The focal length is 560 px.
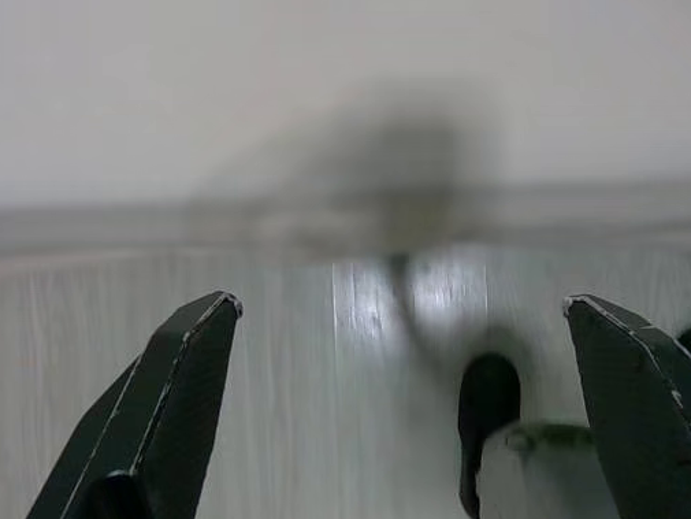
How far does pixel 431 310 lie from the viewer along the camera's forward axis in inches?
27.33

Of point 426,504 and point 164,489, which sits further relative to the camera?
point 426,504

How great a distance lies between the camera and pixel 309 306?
28.77 inches

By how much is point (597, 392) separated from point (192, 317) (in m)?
0.072

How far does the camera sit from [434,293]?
697 mm

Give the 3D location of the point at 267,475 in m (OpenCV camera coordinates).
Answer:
(-0.100, 0.278, 0.731)

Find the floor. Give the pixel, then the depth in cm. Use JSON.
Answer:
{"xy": [268, 378], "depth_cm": 73.8}

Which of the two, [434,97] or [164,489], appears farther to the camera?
[434,97]

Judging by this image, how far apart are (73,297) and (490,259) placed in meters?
0.550

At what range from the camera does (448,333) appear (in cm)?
69.9

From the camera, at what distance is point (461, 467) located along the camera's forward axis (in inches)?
26.37

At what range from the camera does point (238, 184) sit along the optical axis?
24.8 cm

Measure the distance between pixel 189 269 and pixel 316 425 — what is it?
257 mm

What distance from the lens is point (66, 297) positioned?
29.91 inches

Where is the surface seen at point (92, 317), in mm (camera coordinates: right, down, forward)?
(-333, 75, 751)

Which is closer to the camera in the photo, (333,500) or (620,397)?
(620,397)

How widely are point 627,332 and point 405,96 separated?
0.532 ft

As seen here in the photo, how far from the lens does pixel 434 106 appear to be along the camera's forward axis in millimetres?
226
